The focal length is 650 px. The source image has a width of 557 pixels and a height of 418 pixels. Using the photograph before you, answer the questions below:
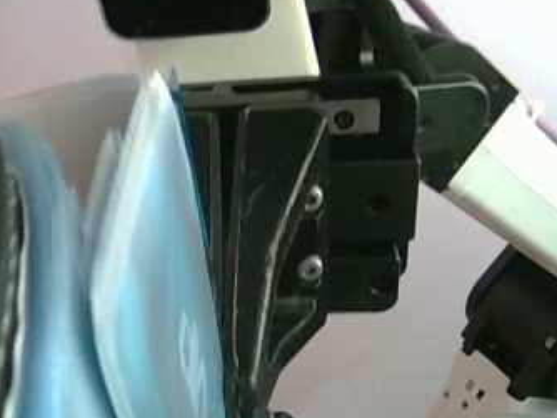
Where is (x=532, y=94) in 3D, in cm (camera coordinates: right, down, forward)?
(27.9, -12.8, 77.4)

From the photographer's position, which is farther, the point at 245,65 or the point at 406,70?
the point at 406,70

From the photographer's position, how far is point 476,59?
0.932ft

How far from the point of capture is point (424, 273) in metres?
0.827

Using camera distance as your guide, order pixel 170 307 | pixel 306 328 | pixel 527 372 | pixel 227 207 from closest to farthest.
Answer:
1. pixel 170 307
2. pixel 227 207
3. pixel 306 328
4. pixel 527 372

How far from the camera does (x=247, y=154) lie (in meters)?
0.156

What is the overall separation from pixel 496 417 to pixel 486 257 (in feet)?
1.226

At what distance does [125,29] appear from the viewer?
0.535ft

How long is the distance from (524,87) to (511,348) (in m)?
0.404

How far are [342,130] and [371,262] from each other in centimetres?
3.9

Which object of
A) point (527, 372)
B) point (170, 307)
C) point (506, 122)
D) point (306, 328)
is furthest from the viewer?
point (527, 372)

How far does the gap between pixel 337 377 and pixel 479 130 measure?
61.5 cm

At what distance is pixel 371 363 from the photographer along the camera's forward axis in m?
0.851

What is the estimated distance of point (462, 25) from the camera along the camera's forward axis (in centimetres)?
77.0

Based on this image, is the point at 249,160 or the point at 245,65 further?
the point at 245,65

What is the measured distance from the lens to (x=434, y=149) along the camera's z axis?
28.6 cm

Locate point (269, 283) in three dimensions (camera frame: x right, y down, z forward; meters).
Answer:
(-0.002, 0.015, 0.134)

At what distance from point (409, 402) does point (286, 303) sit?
0.730m

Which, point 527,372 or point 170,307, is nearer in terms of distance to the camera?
point 170,307

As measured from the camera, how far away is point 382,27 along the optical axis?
25.8 centimetres

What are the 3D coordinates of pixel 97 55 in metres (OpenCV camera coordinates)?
(-0.240, -0.204, 0.844)

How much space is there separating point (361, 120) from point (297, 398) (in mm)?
733

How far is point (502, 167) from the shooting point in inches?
13.19
